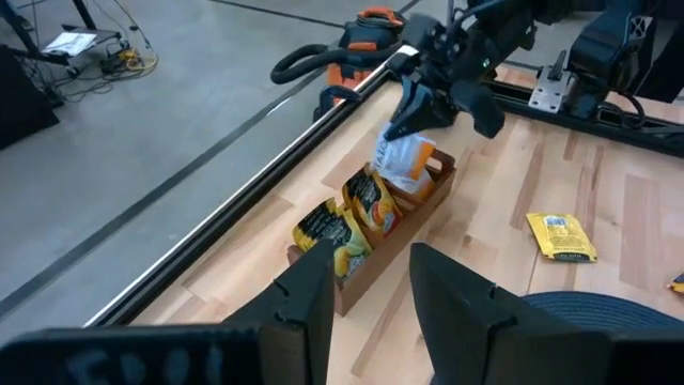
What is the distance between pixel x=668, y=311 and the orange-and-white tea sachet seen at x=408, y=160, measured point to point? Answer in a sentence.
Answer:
distance from pixel x=668, y=311 to the orange-and-white tea sachet seen at x=408, y=160 is roughly 0.325 m
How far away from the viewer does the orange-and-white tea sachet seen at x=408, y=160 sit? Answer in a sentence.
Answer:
The camera sees the orange-and-white tea sachet seen at x=408, y=160 at a depth of 0.438 m.
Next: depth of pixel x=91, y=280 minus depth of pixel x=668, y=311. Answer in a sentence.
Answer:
Behind pixel x=668, y=311, at a greater camera distance, sits pixel x=91, y=280, by 1.037 m.
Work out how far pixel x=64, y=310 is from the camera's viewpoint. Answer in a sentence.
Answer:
As far as I can tell, pixel x=64, y=310 is 1.312 m from the camera.
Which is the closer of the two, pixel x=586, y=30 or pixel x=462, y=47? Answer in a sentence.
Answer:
Depth-wise, of pixel x=586, y=30 and pixel x=462, y=47, the nearer is pixel x=462, y=47.
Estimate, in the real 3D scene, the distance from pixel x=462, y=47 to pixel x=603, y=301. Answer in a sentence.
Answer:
The vector from pixel x=462, y=47 to pixel x=603, y=301 has a length of 0.321 m.
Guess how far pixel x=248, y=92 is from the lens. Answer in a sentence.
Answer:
Pixel x=248, y=92 appears at a camera distance of 2.454 m.
